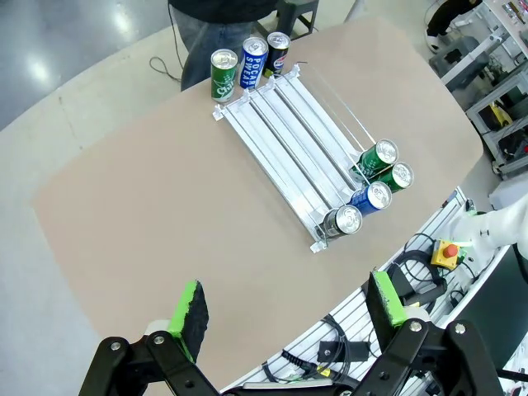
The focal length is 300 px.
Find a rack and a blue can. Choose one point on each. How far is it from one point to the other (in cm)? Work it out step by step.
Rack: at (305, 153), depth ≈ 66.4 cm
Blue can: at (374, 197), depth ≈ 52.1 cm
Gap in the image plane ≈ 14.9 cm
Depth gap = 66.4 - 52.1 = 14.3 cm
Distance = √(gap in the image plane² + depth gap²) = √(14.9² + 14.3²) = 20.7 cm
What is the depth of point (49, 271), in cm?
126.2
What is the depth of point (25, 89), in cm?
143.6
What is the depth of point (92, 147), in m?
0.591
